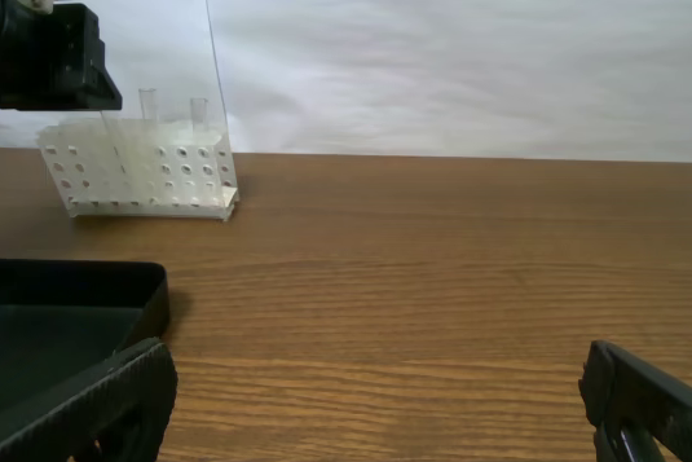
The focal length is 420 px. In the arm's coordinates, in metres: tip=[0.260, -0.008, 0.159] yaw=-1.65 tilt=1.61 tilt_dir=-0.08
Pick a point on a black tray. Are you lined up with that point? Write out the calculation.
Black tray: pixel (78, 309)
Going straight down, the gripper lands: below the image
Offset right in the image ≈ -0.251 m
Offset up in the image ≈ 0.173 m
Image right, in the arm's axes = (cos(yaw), sin(yaw)) = (cos(-1.65), sin(-1.65)) = (-0.079, -0.997)
Image up, in the arm's axes = (-sin(yaw), cos(yaw)) = (0.997, -0.079)
Move = offset right × image right + offset up × image up = -0.251 × (-0.079, -0.997) + 0.173 × (0.997, -0.079) = (0.192, 0.237) m
Target = tip + move = (0.260, -0.008) + (0.192, 0.237) = (0.452, 0.229) m
Distance to move = √(0.192² + 0.237²) = 0.305 m
Lined up (within 0.02 m)? 0.305 ≥ 0.02, so no
